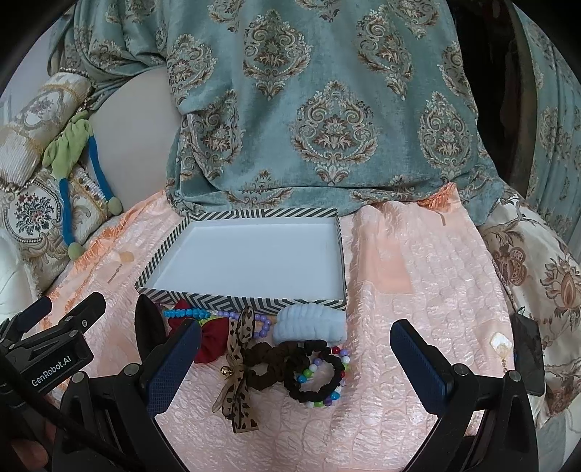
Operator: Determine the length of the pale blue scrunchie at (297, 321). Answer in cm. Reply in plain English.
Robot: Looks like 8.1 cm.
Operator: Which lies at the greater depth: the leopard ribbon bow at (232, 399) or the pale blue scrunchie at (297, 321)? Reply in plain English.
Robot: The pale blue scrunchie is further away.
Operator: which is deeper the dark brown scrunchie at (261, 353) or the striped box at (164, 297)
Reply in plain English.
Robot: the striped box
